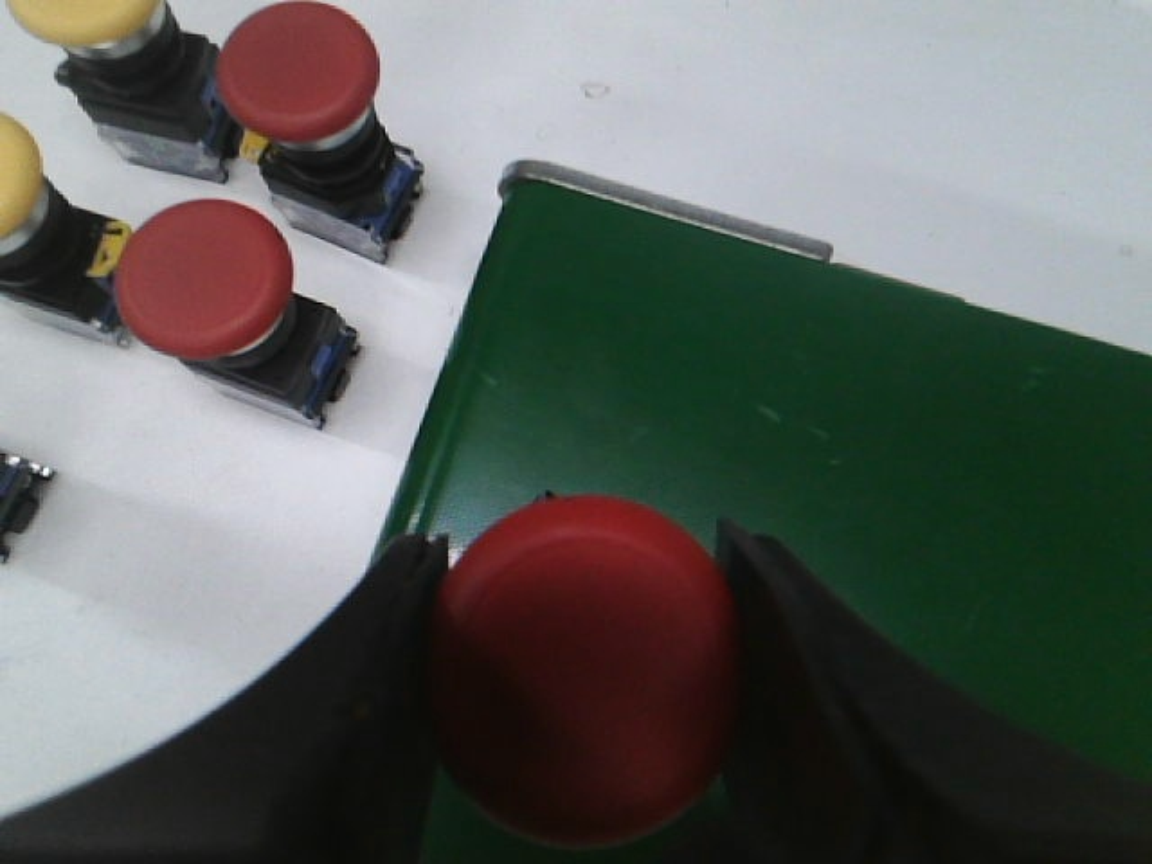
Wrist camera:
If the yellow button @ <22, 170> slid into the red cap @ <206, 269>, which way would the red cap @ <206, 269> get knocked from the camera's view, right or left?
right
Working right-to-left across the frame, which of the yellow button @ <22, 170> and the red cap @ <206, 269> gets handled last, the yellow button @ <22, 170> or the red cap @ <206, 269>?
the yellow button
